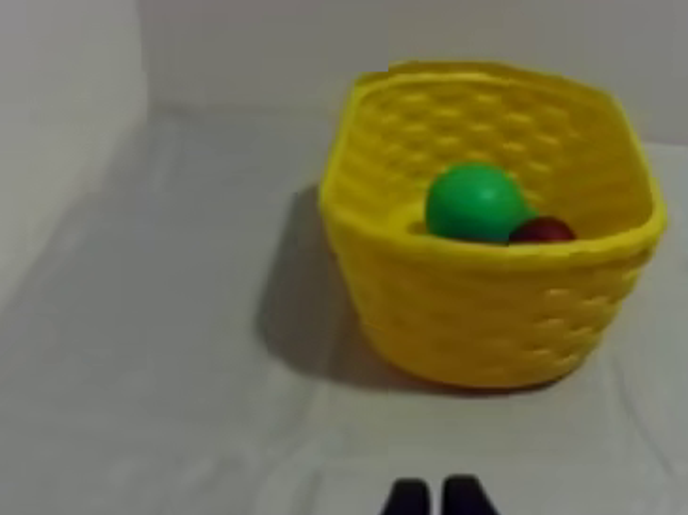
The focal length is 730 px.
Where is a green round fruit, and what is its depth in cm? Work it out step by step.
Pixel: (477, 202)
Edge pixels: (426, 202), (526, 202)
Size in pixels = 526 − 426 = 100 px
Real size ≈ 6.4 cm
Depth = focal length × real size ÷ size in pixels = 730 × 6.4 ÷ 100 = 46.7 cm
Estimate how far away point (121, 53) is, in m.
0.619
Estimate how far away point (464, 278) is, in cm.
33.2
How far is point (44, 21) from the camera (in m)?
0.487
